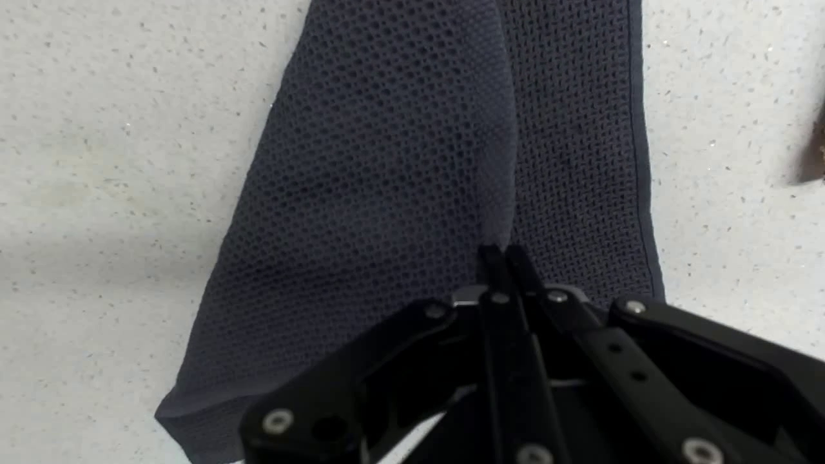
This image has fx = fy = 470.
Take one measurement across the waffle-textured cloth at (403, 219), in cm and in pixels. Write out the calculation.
True span ≈ 22.7 cm
Edge pixels: (226, 234), (649, 200)
Apparent span = √((649 - 226)² + (234 - 200)²) = 424 px
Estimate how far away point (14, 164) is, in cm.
26.5
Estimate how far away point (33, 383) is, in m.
0.326
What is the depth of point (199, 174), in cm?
26.6
